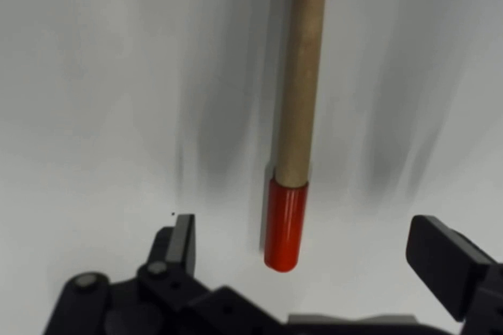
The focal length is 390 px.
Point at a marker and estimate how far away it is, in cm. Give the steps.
Pixel: (300, 96)
Edges: (278, 128), (312, 132)
Size in the image = √((312 - 278)² + (132 - 128)²) = 34 px
True size ≈ 1.4 cm
Depth = focal length · true size / size in the image = 390 · 1.4 / 34 = 16.1 cm
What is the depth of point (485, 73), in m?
0.159
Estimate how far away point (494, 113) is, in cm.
16.7
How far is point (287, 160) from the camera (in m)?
0.168
